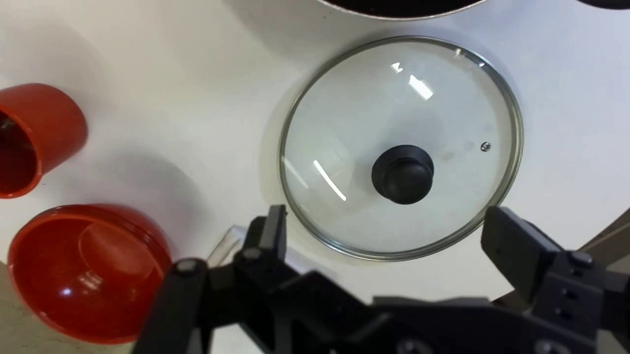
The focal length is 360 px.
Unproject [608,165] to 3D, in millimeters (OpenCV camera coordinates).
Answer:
(308, -12, 379)

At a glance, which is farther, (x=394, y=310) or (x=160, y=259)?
(x=160, y=259)

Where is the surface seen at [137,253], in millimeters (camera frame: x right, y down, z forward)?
(-206, 89, 420)

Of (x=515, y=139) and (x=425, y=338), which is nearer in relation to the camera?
(x=425, y=338)

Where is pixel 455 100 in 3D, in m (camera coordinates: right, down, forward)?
(0.138, -0.075, 0.352)

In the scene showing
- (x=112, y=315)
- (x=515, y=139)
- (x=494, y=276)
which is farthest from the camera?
(x=494, y=276)

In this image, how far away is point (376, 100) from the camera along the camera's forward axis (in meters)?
0.352

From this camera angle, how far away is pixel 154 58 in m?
0.337

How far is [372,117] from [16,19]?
1.105ft

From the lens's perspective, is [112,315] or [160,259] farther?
[112,315]

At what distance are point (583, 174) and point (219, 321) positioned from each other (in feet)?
1.372

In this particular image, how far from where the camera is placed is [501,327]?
8.9cm

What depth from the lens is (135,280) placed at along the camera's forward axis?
1.401 ft

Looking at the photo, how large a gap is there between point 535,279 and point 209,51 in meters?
0.311

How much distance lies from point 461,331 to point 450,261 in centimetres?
37.3

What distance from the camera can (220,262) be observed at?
418mm

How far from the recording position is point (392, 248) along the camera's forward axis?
42.3 centimetres

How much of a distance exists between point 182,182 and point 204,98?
0.320ft

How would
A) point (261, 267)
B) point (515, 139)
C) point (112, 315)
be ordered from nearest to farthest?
point (261, 267), point (515, 139), point (112, 315)

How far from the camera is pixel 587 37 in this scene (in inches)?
12.89

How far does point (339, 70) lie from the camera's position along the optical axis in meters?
0.340

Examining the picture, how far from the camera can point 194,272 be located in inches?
4.09

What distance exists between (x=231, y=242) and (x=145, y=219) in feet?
0.310
